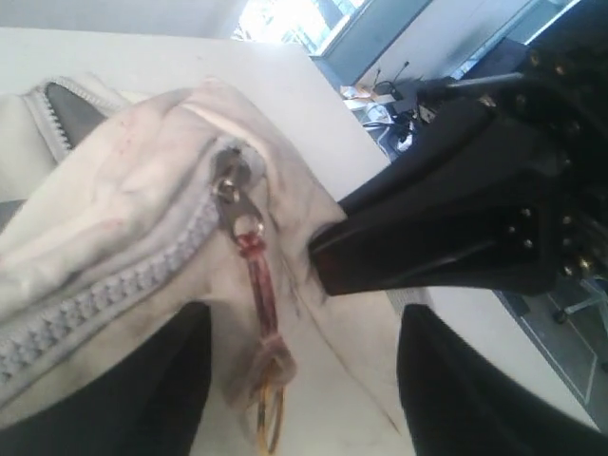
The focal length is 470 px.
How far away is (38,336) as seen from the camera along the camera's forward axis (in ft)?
0.328

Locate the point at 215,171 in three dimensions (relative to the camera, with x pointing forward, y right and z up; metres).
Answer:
(0.117, -0.022, 0.009)

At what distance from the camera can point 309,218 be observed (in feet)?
0.480

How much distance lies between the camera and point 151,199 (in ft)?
0.353

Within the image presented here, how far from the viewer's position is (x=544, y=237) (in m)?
0.141

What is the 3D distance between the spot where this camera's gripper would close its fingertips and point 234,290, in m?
0.023

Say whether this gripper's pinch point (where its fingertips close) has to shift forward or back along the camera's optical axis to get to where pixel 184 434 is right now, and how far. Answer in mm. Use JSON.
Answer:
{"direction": "back", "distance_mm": 25}

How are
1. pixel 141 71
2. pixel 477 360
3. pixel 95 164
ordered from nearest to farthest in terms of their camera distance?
pixel 477 360
pixel 95 164
pixel 141 71

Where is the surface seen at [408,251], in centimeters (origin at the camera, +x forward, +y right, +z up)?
(14.6, 3.3, -1.4)

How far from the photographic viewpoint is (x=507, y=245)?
0.491ft

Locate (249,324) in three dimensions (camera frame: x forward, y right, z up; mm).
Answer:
(127, -14, -32)

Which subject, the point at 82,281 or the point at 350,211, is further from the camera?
the point at 350,211

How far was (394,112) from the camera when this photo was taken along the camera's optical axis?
188.9 centimetres

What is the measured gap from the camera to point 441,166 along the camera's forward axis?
0.483ft

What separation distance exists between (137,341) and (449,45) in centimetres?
220.7

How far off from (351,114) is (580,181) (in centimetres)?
47.4

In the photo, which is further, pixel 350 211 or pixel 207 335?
pixel 350 211

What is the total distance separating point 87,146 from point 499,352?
1.517 ft

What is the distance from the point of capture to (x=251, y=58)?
533 millimetres

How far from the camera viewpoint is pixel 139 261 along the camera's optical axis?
0.108 meters

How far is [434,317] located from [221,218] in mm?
56

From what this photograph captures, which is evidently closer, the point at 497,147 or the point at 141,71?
the point at 497,147

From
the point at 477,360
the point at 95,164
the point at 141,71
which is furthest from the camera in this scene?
the point at 141,71

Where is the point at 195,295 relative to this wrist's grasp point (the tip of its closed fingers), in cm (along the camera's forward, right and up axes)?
(0.0, -2.9, 0.9)

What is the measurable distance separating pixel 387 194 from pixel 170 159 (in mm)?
71

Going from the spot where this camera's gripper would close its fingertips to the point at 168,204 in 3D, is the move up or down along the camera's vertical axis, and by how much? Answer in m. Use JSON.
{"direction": "up", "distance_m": 0.032}
